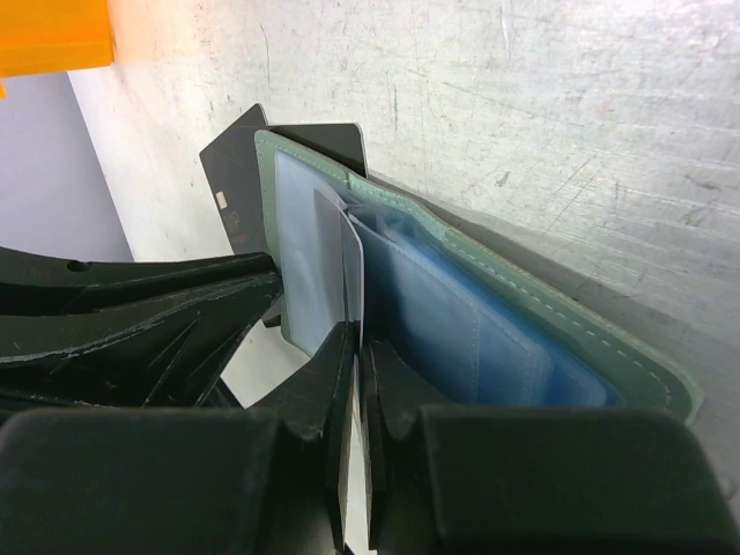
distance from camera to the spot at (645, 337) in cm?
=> 8.4
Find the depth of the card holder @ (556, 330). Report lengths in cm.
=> 9.6
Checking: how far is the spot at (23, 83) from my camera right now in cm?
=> 56.8
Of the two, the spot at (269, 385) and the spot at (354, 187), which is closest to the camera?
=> spot at (354, 187)
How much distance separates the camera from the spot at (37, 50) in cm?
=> 29.6
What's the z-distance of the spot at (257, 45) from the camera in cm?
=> 16.0
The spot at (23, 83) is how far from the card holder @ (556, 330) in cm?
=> 71.5
